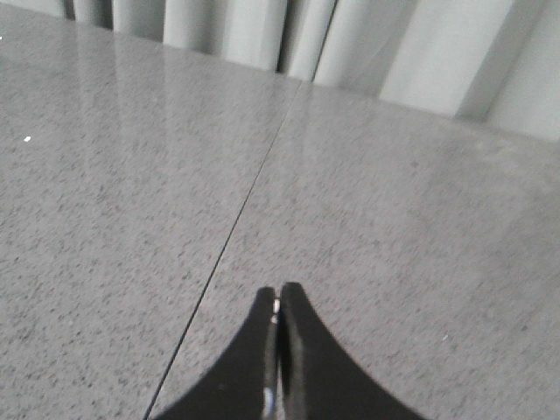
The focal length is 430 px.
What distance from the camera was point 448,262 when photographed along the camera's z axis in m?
0.379

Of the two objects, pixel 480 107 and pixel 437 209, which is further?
pixel 480 107

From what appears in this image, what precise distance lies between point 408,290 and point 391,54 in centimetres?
45.7

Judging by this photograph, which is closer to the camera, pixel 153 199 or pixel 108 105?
pixel 153 199

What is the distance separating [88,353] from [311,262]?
171mm

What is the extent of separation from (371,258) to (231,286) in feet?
0.410

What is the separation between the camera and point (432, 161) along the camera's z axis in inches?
20.91

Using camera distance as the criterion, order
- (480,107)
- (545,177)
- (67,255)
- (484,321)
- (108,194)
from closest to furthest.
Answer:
(67,255), (484,321), (108,194), (545,177), (480,107)

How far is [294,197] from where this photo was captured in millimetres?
415

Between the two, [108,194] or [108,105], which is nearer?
[108,194]

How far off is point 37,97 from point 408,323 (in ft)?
1.449

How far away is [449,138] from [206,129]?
33.4cm

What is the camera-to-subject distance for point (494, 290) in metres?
0.359

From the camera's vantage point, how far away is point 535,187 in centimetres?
52.4

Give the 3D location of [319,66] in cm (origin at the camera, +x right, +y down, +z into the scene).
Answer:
(6.6, -20.5, 66.8)

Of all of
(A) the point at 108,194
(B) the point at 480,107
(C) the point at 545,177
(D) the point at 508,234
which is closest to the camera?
(A) the point at 108,194

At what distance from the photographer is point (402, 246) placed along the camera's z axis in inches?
15.13

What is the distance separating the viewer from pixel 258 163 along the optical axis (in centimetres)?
45.3

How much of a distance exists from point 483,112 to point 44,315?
67.7 centimetres

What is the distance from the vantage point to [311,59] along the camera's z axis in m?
0.660

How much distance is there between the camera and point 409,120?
2.047 feet

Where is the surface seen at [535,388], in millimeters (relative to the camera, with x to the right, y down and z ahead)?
(171, 126, 288)

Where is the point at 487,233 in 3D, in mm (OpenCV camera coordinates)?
(206, 33, 426)
